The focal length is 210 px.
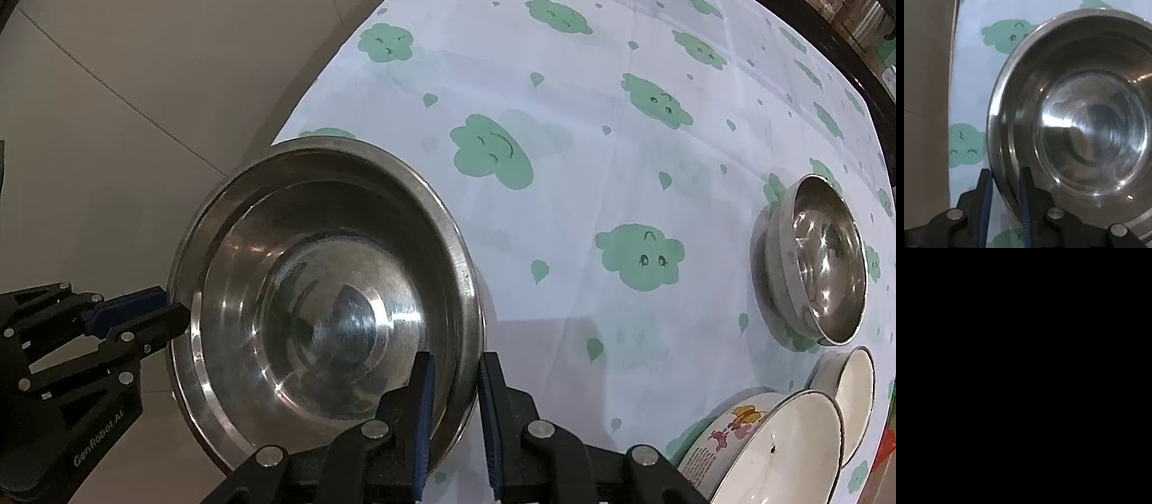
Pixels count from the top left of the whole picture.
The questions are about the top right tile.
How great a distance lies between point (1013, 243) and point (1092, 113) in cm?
14.5

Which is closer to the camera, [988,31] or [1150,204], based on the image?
[1150,204]

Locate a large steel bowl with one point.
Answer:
(1096, 121)

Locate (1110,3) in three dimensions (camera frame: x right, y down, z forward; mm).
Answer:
(112, -155, 221)

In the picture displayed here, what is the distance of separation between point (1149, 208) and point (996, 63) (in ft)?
0.673

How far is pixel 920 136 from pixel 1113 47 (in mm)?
594

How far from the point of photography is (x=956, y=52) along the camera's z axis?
0.681ft

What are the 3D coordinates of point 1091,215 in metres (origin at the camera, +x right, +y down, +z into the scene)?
(0.057, 0.079, 0.162)

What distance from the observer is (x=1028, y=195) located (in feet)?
0.313

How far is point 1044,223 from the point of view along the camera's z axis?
0.078m

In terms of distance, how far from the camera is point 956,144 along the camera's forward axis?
19.5 cm

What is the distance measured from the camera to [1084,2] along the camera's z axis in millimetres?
219

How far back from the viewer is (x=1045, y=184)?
0.167 meters

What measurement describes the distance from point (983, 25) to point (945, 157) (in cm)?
66.5

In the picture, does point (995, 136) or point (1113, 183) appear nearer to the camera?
point (995, 136)

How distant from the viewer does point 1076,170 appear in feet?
0.583

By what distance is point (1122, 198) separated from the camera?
0.560 feet

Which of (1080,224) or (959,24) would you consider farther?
(959,24)
